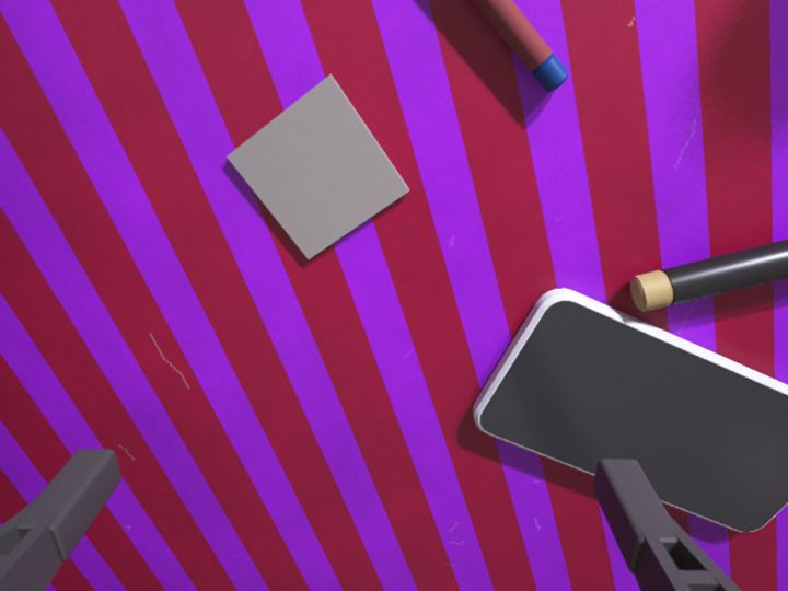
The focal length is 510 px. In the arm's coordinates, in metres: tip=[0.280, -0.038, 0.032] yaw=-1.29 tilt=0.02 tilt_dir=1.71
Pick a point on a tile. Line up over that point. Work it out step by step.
Tile: pixel (319, 169)
Where the gripper would land: (381, 301)
Gap right in the picture ~ -0.021 m
Gap up in the picture ~ 0.052 m
Picture right, in the arm's axes = (cos(yaw), sin(yaw)) = (cos(-1.29), sin(-1.29)) = (0.277, -0.961)
Picture up, in the arm's axes = (-sin(yaw), cos(yaw)) = (0.961, 0.277)
Move = gap right * picture right + gap up * picture up = -0.021 * (0.277, -0.961) + 0.052 * (0.961, 0.277) = (0.044, 0.035) m
Goal = tip + move = (0.280, -0.038) + (0.044, 0.035) = (0.324, -0.003) m
Length of the move = sqrt(0.044**2 + 0.035**2) = 0.056 m
Already lined up (within 0.02 m)? 0.056 >= 0.02, so no
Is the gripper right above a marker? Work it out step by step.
Marker: pixel (710, 276)
Where the gripper would land: (381, 301)
Gap right in the picture ~ 0.116 m
Gap up in the picture ~ 0.019 m
Picture right, in the arm's axes = (cos(yaw), sin(yaw)) = (cos(-1.29), sin(-1.29)) = (0.277, -0.961)
Picture up, in the arm's axes = (-sin(yaw), cos(yaw)) = (0.961, 0.277)
Move = gap right * picture right + gap up * picture up = 0.116 * (0.277, -0.961) + 0.019 * (0.961, 0.277) = (0.050, -0.106) m
Goal = tip + move = (0.280, -0.038) + (0.050, -0.106) = (0.330, -0.144) m
Length of the move = sqrt(0.050**2 + (-0.106)**2) = 0.117 m
Lined up (within 0.02 m)? 0.117 >= 0.02, so no
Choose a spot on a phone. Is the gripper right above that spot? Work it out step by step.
Phone: pixel (642, 409)
Where the gripper would land: (381, 301)
Gap right in the picture ~ 0.107 m
Gap up in the picture ~ -0.041 m
Picture right, in the arm's axes = (cos(yaw), sin(yaw)) = (cos(-1.29), sin(-1.29)) = (0.277, -0.961)
Picture up, in the arm's axes = (-sin(yaw), cos(yaw)) = (0.961, 0.277)
Move = gap right * picture right + gap up * picture up = 0.107 * (0.277, -0.961) + (-0.041) * (0.961, 0.277) = (-0.010, -0.114) m
Goal = tip + move = (0.280, -0.038) + (-0.010, -0.114) = (0.270, -0.152) m
Length of the move = sqrt((-0.010)**2 + (-0.114)**2) = 0.114 m
Lined up (within 0.02 m)? 0.114 >= 0.02, so no
